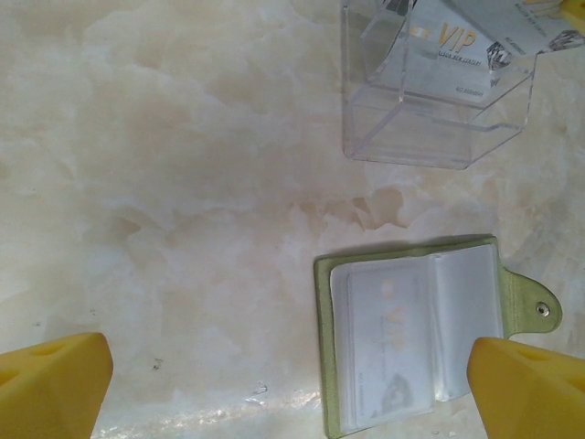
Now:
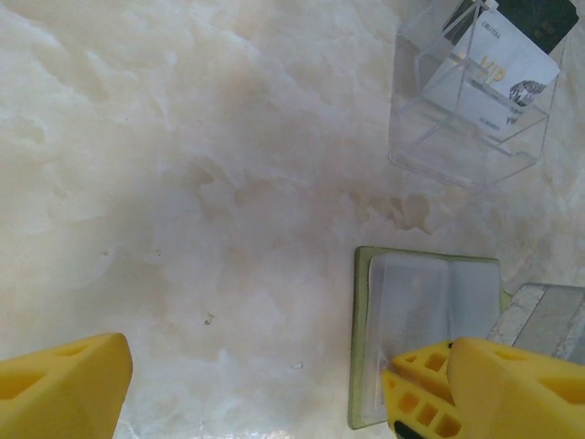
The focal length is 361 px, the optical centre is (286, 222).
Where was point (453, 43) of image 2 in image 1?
[401, 13]
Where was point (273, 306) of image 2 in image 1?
[226, 339]
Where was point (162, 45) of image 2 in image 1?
[57, 101]
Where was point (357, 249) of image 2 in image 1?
[316, 262]
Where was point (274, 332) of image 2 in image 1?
[231, 363]
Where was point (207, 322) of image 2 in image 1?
[155, 367]
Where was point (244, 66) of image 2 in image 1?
[155, 98]
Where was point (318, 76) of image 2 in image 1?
[246, 86]
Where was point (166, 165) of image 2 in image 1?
[85, 225]
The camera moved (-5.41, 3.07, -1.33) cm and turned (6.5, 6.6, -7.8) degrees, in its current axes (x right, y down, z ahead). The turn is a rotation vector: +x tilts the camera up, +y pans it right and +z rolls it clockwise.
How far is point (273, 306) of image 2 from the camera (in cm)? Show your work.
Same point in image 1: (226, 339)
Lens distortion: small
Without the rotation = (226, 339) rotated by (-6.5, -6.6, 7.8) degrees = (159, 377)
Shift in x = 159 - 273 = -114 px
Pixels from centre = 159 - 286 = -127 px
Depth = (focal length × move right - pixels from centre × move ahead) / shift = (361 × (-5.41) - (-127) × (-1.33)) / (-114) = (-1953.01 - 168.91) / (-114) = -2121.92 / (-114) = 18.6 cm
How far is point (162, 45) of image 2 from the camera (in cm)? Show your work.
Same point in image 1: (57, 101)
Lens distortion: small
Without the rotation = (57, 101) rotated by (-6.5, -6.6, 7.8) degrees = (21, 104)
Shift in x = 21 - 162 = -141 px
Pixels from centre = 21 - 286 = -265 px
Depth = (focal length × move right - pixels from centre × move ahead) / shift = (361 × (-5.41) - (-265) × (-1.33)) / (-141) = (-1953.01 - 352.45) / (-141) = -2305.46 / (-141) = 16.4 cm
